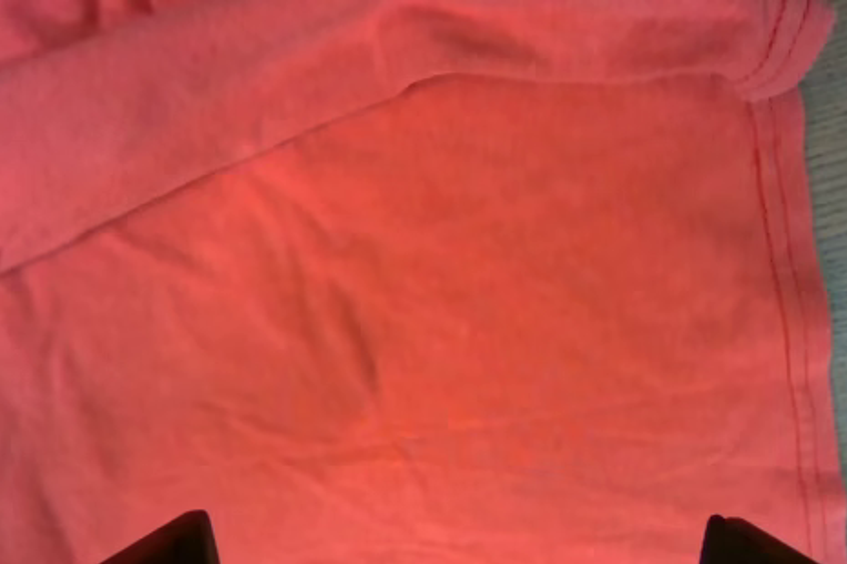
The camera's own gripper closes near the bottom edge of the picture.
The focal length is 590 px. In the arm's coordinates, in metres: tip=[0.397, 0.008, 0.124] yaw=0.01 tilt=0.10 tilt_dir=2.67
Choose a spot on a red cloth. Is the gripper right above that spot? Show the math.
Red cloth: pixel (397, 319)
Where the gripper would land: (504, 285)
Error right in the picture ≈ -0.041 m
Error up in the picture ≈ -0.016 m
Picture right, in the arm's axes = (cos(yaw), sin(yaw)) = (cos(0.01), sin(0.01)) = (1.000, 0.010)
Picture up, in the arm's axes = (-sin(yaw), cos(yaw)) = (-0.010, 1.000)
Move = error right × picture right + error up × picture up = -0.041 × (1.000, 0.010) + (-0.016) × (-0.010, 1.000) = (-0.041, -0.016) m
Target = tip + move = (0.397, 0.008) + (-0.041, -0.016) = (0.356, -0.008) m
Length of the move = √((-0.041)² + (-0.016)²) = 0.044 m
Lined up (within 0.02 m)? 0.044 ≥ 0.02, so no
